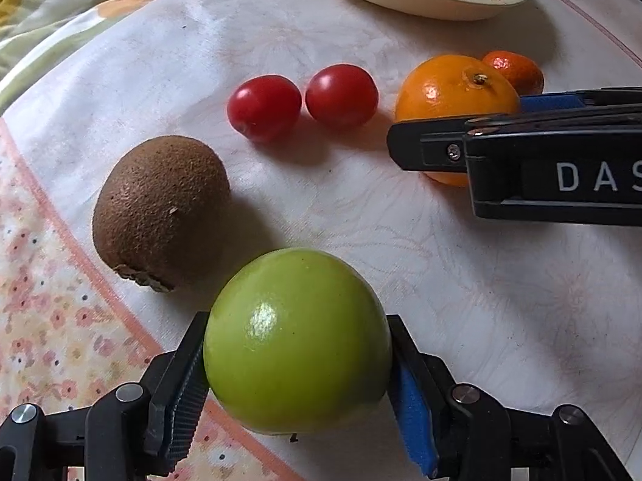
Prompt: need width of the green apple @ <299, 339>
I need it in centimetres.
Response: That'd be about 4.7 cm.

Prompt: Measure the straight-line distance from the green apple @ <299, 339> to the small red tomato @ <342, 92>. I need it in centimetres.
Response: About 11.5 cm apart.

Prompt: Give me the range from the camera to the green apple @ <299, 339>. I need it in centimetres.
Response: I'd estimate 8.1 cm.

